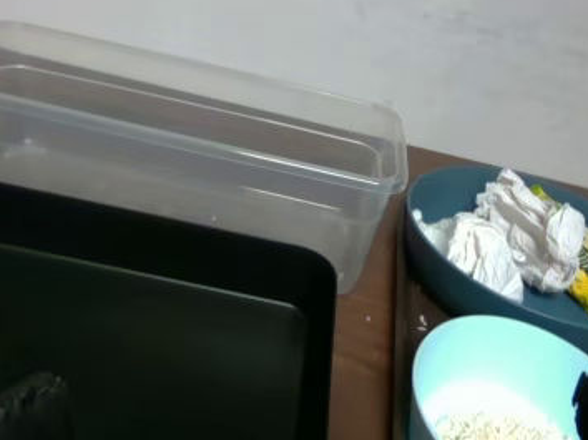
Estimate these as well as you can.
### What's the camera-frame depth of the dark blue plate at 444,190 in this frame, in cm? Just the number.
45.5

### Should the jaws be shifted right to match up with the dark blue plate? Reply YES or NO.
YES

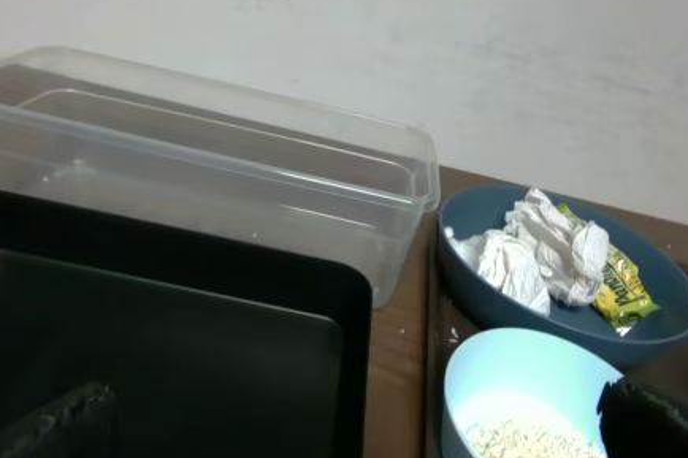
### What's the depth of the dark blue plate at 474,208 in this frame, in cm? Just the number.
45.5

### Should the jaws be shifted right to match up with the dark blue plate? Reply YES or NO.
YES

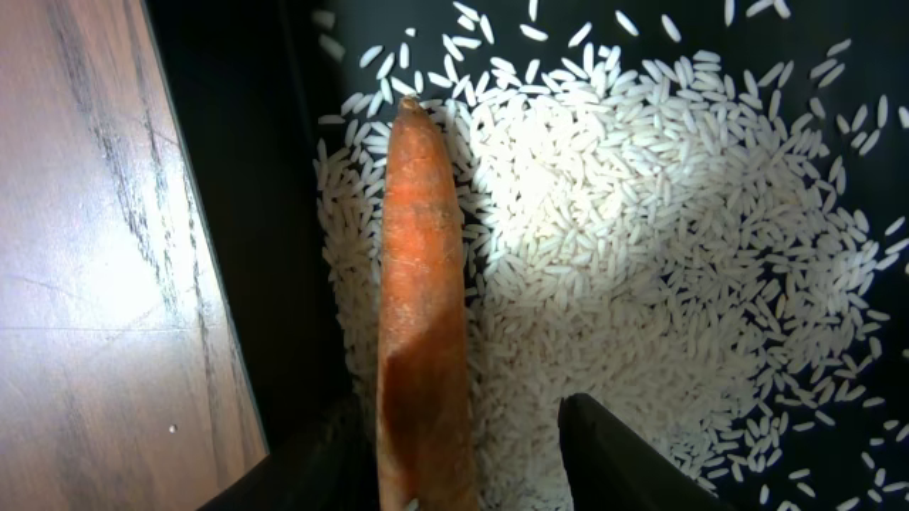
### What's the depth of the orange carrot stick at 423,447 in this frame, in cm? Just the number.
10.6

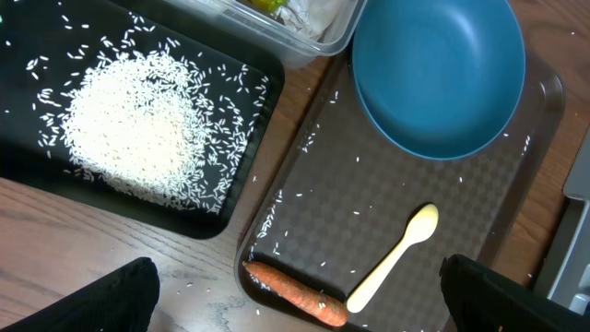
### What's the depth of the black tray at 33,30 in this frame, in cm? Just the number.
27.1

